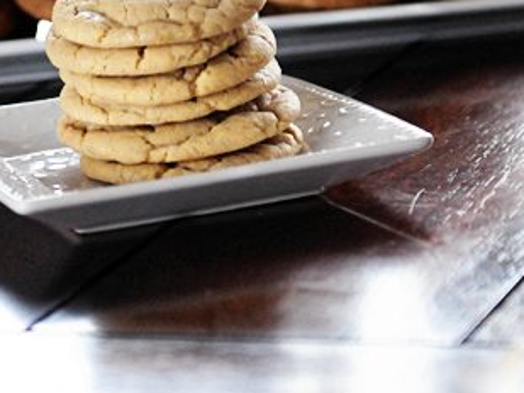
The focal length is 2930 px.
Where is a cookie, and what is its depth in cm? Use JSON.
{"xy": [185, 132], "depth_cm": 93.3}
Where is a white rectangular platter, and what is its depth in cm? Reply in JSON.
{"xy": [94, 207], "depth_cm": 92.5}
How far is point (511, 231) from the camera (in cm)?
91.6
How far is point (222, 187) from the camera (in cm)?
92.8
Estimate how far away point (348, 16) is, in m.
1.101
